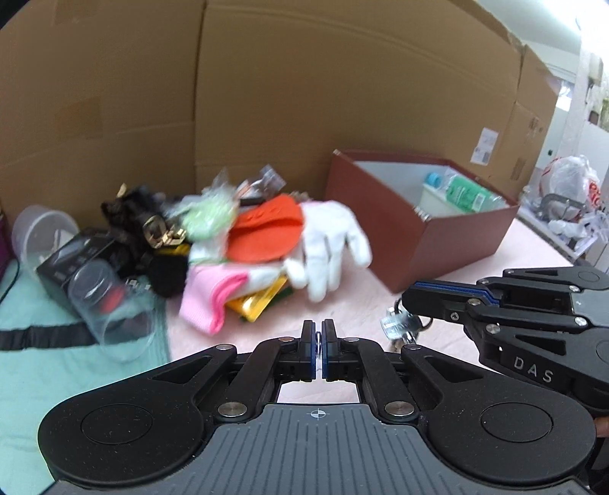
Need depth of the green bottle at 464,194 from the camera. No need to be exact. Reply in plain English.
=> In camera coordinates, the green bottle at 464,194 has a depth of 421 mm.
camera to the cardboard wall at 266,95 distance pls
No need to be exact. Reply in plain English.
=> Seen from the camera, the cardboard wall at 266,95 lies at a depth of 328 mm.
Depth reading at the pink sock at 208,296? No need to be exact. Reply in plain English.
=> In camera coordinates, the pink sock at 208,296 has a depth of 233 mm.
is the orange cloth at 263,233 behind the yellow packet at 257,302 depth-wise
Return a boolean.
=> true
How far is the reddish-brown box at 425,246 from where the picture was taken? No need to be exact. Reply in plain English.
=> The reddish-brown box at 425,246 sits 292 mm from the camera.
